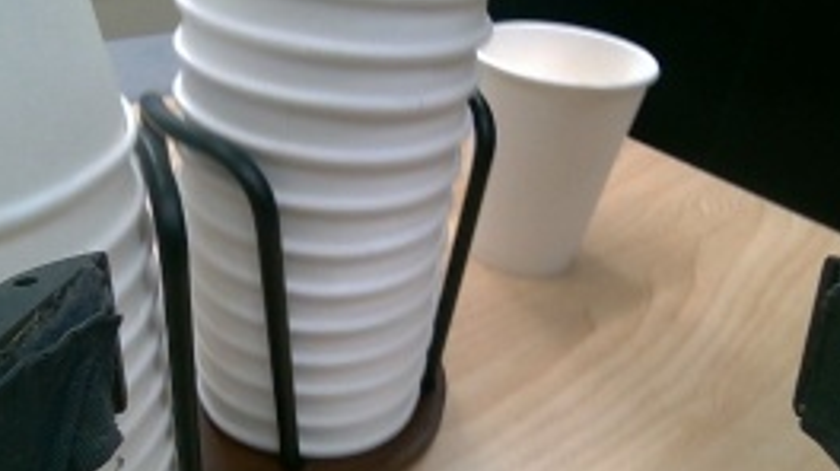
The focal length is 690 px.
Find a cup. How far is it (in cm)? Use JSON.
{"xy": [548, 100], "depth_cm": 29.6}
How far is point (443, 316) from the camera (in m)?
0.253
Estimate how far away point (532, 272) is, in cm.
35.9
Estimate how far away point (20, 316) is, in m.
0.073
